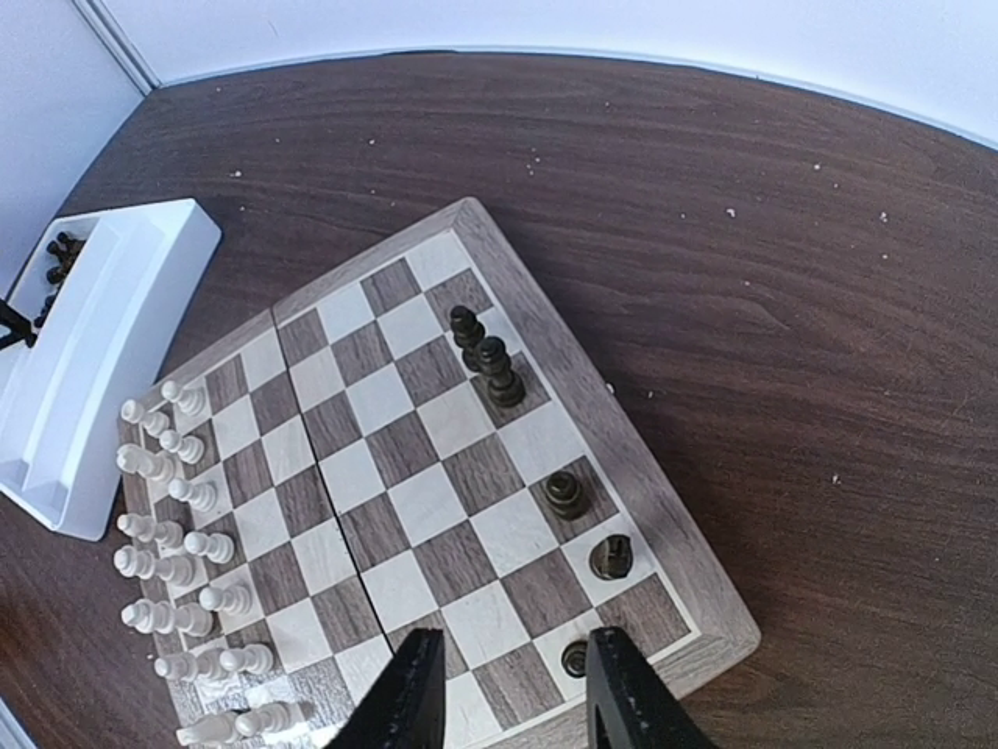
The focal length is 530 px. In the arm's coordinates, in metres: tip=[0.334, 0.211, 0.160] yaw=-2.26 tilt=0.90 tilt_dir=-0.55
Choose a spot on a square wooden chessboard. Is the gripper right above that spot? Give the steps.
Square wooden chessboard: at (382, 507)
Spot straight below the gripper: (570, 635)
Error right in the picture: about -0.084 m
Error up in the picture: about 0.059 m
Picture right, in the arm's axes = (cos(yaw), sin(yaw)) = (cos(-2.26), sin(-2.26)) = (-0.636, -0.772)
Picture up, in the arm's axes = (-sin(yaw), cos(yaw)) = (0.772, -0.636)
Move = error right * picture right + error up * picture up = -0.084 * (-0.636, -0.772) + 0.059 * (0.772, -0.636) = (0.099, 0.027) m
Goal = tip + move = (0.334, 0.211) + (0.099, 0.027) = (0.433, 0.238) m
Length of the move = sqrt(0.099^2 + 0.027^2) = 0.103 m
Lined up (within 0.02 m)? 0.103 >= 0.02, so no
